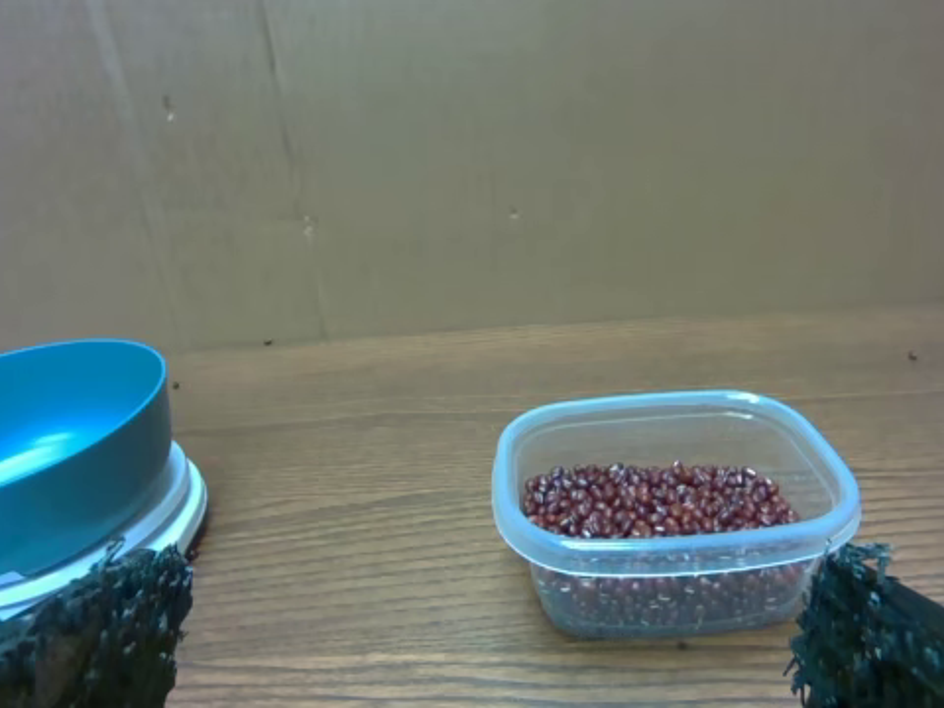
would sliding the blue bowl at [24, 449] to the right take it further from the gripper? no
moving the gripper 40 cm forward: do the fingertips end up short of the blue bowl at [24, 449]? no
